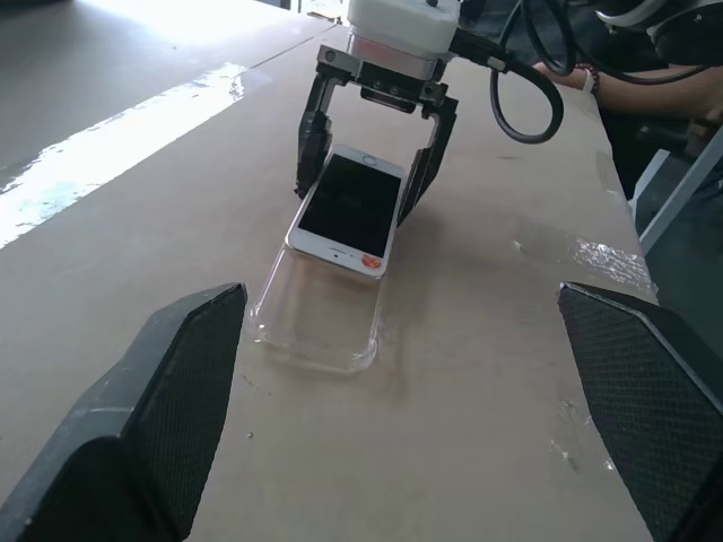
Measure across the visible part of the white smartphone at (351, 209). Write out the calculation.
True size: about 5.7 cm
Edges: (307, 193), (396, 226)
Apparent size = sqrt((396 - 307)^2 + (226 - 193)^2) = 95 px
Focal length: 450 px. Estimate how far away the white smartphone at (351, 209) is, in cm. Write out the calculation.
Depth = focal length * true size / apparent size = 450 * 5.7 / 95 = 27.0 cm
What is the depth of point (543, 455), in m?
0.19
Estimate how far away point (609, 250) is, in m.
0.32
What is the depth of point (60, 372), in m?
0.17
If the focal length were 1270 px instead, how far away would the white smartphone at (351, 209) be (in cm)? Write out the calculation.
Depth = focal length * true size / apparent size = 1270 * 5.7 / 95 = 76.2 cm
